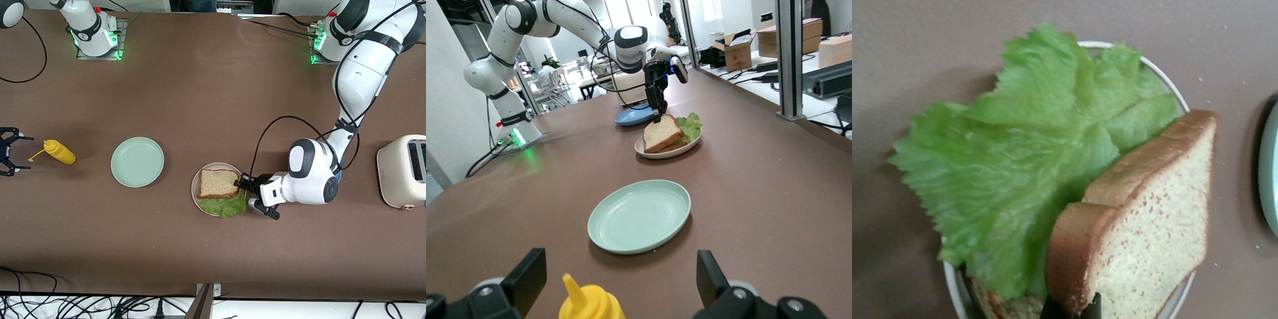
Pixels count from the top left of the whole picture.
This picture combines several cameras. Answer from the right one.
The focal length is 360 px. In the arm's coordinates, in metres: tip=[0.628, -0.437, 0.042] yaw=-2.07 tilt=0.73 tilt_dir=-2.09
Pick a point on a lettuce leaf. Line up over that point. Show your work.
Lettuce leaf: at (1013, 161)
Where the gripper would land: (1018, 283)
Error right in the image: about -0.023 m
Error up in the image: about 0.072 m
Image right, in the arm's axes = (cos(yaw), sin(yaw)) = (cos(-2.07), sin(-2.07)) = (-0.479, -0.878)
Image up, in the arm's axes = (-sin(yaw), cos(yaw)) = (0.878, -0.479)
Move = error right * image right + error up * image up = -0.023 * (-0.479, -0.878) + 0.072 * (0.878, -0.479) = (0.074, -0.014) m
Target = tip + move = (0.628, -0.437) + (0.074, -0.014) = (0.702, -0.451) m
Length of the move = sqrt(0.074^2 + (-0.014)^2) = 0.075 m
Lined up to begin with (within 0.02 m)? 0.075 >= 0.02, so no
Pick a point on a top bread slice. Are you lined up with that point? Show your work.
Top bread slice: at (1141, 220)
Where the gripper would land: (1018, 283)
Error right in the image: about 0.029 m
Error up in the image: about 0.042 m
Image right, in the arm's axes = (cos(yaw), sin(yaw)) = (cos(-2.07), sin(-2.07)) = (-0.479, -0.878)
Image up, in the arm's axes = (-sin(yaw), cos(yaw)) = (0.878, -0.479)
Move = error right * image right + error up * image up = 0.029 * (-0.479, -0.878) + 0.042 * (0.878, -0.479) = (0.023, -0.046) m
Target = tip + move = (0.628, -0.437) + (0.023, -0.046) = (0.651, -0.483) m
Length of the move = sqrt(0.023^2 + (-0.046)^2) = 0.051 m
Lined up (within 0.02 m)? 0.051 >= 0.02, so no
